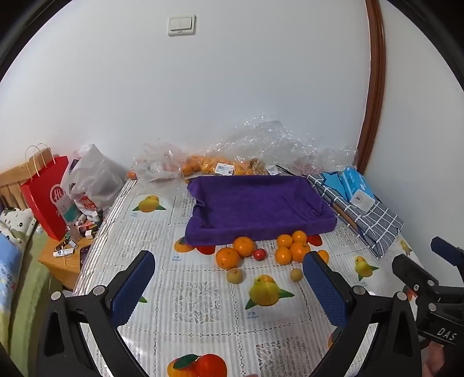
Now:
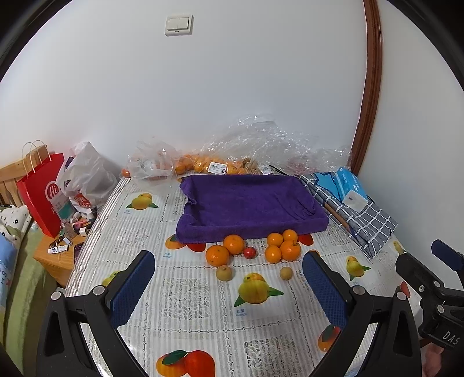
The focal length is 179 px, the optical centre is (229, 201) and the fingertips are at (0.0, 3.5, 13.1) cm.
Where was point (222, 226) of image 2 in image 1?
[231, 228]
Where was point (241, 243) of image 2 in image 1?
[251, 245]
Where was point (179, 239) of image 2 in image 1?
[188, 241]
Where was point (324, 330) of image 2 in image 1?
[333, 331]
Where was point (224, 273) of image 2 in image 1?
[235, 275]
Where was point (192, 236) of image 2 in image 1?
[201, 239]
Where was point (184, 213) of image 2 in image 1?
[193, 216]
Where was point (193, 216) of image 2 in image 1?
[202, 219]
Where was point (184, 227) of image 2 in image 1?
[193, 230]
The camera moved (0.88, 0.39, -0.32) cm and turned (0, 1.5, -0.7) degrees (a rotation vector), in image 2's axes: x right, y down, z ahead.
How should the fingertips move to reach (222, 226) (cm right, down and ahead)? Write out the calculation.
Match in image 1: (231, 228)
Lens distortion: small
Without the rotation = (231, 228) rotated by (0, -1.5, 0.7) degrees = (226, 228)
Shift in x = 226 − 222 = 4 px, too small to triangulate
Estimated depth ≈ 34.2 cm
Right of the camera = (x − centre x) × depth / focal length = (222 − 229) × 34.2 / 179 = -1.3 cm
Down from the camera = (y − centre y) × depth / focal length = (226 − 201) × 34.2 / 179 = 4.8 cm
Offset = (right, down, depth) − fingertips = (-1.3, 4.8, 34.2) − (0.0, 3.5, 13.1) = (-1.3, 1.3, 21.1) cm
Between the fingers? no
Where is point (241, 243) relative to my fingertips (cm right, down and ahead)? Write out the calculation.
Match in image 1: (251, 245)
Lens distortion: small
Without the rotation = (251, 245) rotated by (0, -1.5, 0.7) degrees = (246, 245)
Shift in x = 246 − 241 = 5 px, too small to triangulate
Estimated depth ≈ 32.9 cm
Right of the camera = (x − centre x) × depth / focal length = (241 − 229) × 32.9 / 179 = 2.2 cm
Down from the camera = (y − centre y) × depth / focal length = (243 − 201) × 32.9 / 179 = 7.7 cm
Offset = (right, down, depth) − fingertips = (2.2, 7.7, 32.9) − (0.0, 3.5, 13.1) = (2.2, 4.2, 19.8) cm
Between the fingers? no
